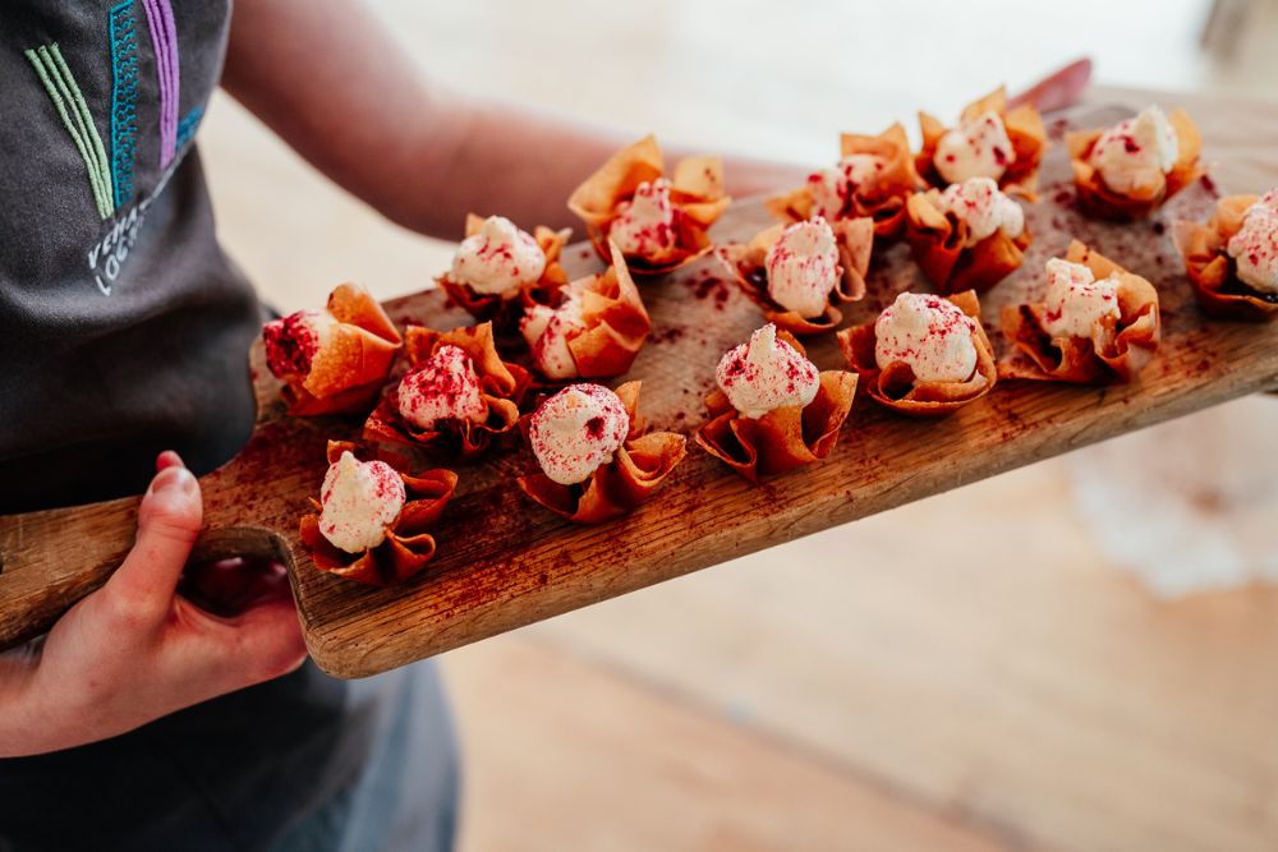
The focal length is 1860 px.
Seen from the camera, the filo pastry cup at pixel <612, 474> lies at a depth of 23 inches.
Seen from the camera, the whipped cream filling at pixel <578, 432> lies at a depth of 23 inches.
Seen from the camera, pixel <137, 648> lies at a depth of 23 inches.
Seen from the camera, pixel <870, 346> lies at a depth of 25 inches.
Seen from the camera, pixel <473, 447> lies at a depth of 24 inches.
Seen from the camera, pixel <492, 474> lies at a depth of 24 inches.
